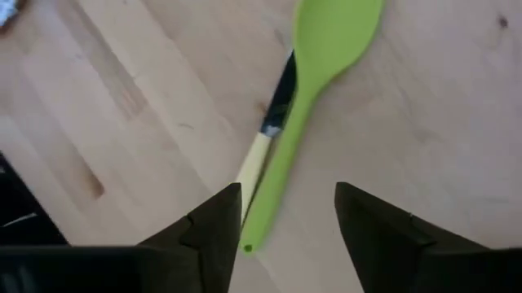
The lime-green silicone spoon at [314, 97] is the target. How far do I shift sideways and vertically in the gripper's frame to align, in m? You'd move 0.021 m right and 0.029 m up.
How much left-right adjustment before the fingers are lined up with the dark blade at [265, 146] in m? Estimate: 0.008 m left.
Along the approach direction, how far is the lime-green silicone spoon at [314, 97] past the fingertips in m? 0.065 m in the pointing direction.
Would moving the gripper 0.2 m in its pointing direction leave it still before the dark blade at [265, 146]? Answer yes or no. No
